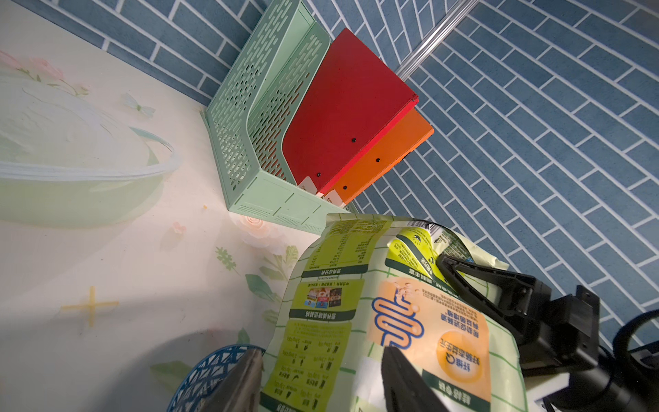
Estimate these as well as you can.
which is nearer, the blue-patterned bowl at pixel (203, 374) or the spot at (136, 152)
The blue-patterned bowl at pixel (203, 374) is nearer the lens.
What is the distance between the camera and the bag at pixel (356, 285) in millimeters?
Somewhere near 168mm.
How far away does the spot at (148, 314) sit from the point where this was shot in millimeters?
It's roughly 214mm from the lens.
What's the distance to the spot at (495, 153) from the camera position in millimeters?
637mm from the camera.
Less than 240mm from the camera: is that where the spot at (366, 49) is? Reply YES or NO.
NO
